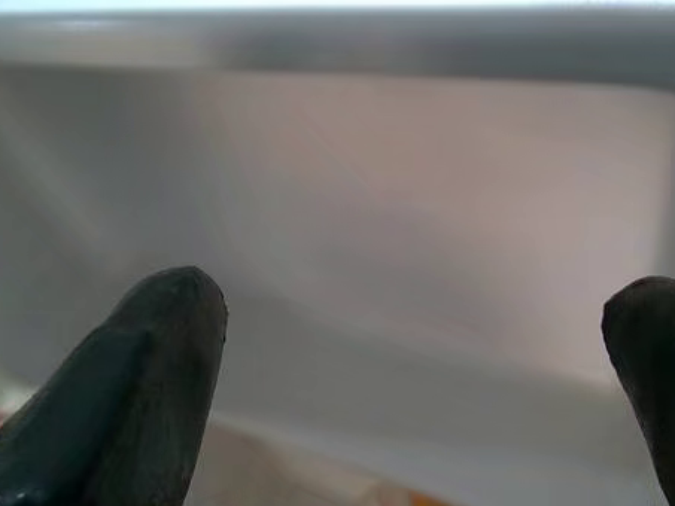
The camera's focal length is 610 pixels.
Measured from the camera, point column 644, row 287 is 91 millimeters away.
From where the picture was taken, point column 90, row 392 is about 66 millimeters away.
Seen from the camera, point column 131, row 445 lies at a depth of 66 millimeters.
A straight line from point column 63, row 384 to point column 648, row 337 would be 76 millimeters long.
From the viewpoint of this photo, point column 97, row 347 is 73 millimeters away.
The camera depth at point column 648, row 337 is 83 millimeters.
From the lens, point column 166, row 293 is about 85 millimeters away.
